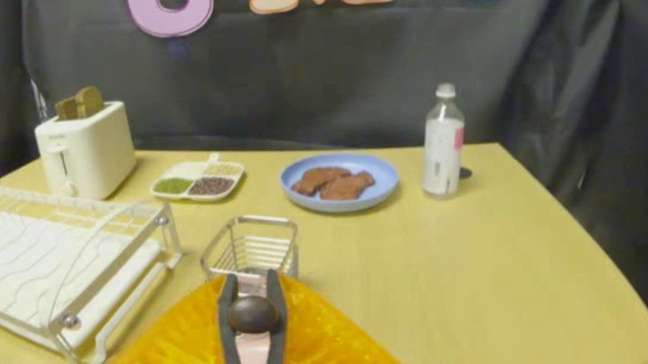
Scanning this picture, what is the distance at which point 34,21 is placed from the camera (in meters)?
0.833

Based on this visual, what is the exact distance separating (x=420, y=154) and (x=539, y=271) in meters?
0.394

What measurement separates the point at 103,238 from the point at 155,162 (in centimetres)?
33.7

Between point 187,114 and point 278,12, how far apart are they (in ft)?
1.267

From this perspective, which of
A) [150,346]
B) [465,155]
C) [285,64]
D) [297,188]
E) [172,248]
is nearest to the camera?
[150,346]

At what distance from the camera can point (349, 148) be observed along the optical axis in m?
0.921

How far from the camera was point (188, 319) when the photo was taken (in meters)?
0.109

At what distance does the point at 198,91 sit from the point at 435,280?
0.772 metres

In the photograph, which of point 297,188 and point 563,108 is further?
point 563,108

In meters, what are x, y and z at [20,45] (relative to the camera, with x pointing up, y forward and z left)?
(0.450, 0.836, 0.909)

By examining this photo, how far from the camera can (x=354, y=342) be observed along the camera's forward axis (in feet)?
0.333

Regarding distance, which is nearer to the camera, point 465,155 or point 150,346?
point 150,346

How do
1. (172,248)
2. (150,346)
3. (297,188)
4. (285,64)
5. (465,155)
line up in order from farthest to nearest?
(285,64)
(465,155)
(297,188)
(172,248)
(150,346)

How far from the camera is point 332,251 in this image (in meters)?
0.505

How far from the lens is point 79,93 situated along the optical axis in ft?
2.014

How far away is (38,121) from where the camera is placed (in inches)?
37.83

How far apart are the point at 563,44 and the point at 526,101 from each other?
0.179m

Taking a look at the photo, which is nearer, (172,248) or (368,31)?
(172,248)

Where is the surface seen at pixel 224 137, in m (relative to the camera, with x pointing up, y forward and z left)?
(0.129, 0.972, 0.257)

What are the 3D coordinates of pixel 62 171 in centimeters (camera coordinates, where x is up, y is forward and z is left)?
(0.5, 56.4, 45.0)

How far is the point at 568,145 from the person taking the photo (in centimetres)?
77.1

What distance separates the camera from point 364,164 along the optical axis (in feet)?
2.284

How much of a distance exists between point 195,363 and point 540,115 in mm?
893
